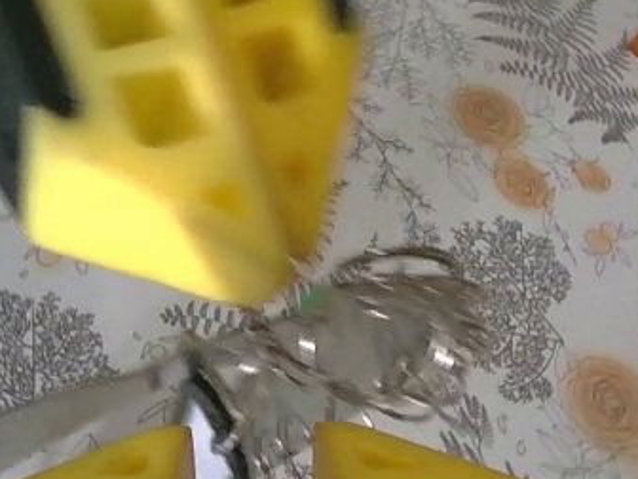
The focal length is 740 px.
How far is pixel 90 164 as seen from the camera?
0.085m

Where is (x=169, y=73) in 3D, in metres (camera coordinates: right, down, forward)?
(-0.019, -0.021, 0.091)

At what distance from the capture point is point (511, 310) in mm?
321

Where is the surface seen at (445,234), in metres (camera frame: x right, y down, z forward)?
(0.054, -0.003, 0.333)

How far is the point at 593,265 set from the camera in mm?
344

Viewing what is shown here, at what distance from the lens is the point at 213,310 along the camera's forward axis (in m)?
0.286

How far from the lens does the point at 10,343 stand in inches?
10.19

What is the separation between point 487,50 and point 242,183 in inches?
13.40

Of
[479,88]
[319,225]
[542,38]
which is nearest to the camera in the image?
[319,225]

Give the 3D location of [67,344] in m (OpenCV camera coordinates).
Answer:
(-0.091, 0.038, 0.264)

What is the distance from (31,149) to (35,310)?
7.74 inches

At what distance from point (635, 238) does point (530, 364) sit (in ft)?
0.308

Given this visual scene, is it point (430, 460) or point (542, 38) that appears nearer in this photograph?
point (430, 460)

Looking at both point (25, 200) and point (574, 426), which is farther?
point (574, 426)

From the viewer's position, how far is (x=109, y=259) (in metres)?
0.103

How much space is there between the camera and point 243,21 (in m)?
0.097

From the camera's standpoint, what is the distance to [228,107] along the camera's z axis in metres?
0.093

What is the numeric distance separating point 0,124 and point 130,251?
24 millimetres

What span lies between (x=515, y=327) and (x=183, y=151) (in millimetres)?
251

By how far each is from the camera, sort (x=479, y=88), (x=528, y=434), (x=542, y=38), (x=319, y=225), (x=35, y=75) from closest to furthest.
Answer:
(x=35, y=75) → (x=319, y=225) → (x=528, y=434) → (x=479, y=88) → (x=542, y=38)

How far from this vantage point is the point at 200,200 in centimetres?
9.1

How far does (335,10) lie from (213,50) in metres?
0.021

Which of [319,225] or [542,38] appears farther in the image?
[542,38]
